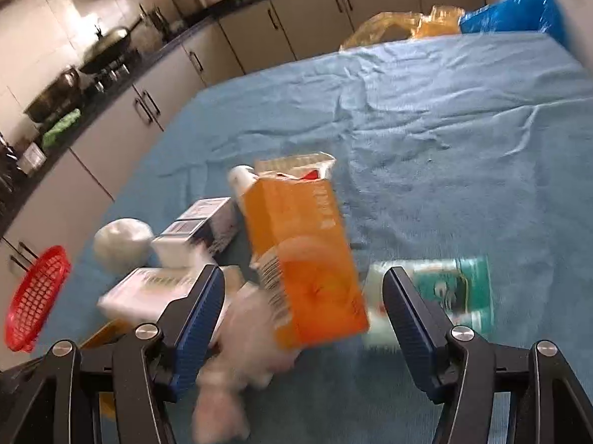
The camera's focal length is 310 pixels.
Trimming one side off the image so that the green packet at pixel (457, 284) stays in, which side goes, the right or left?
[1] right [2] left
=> [2]
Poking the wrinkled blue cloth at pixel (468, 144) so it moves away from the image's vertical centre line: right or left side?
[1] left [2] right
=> [1]
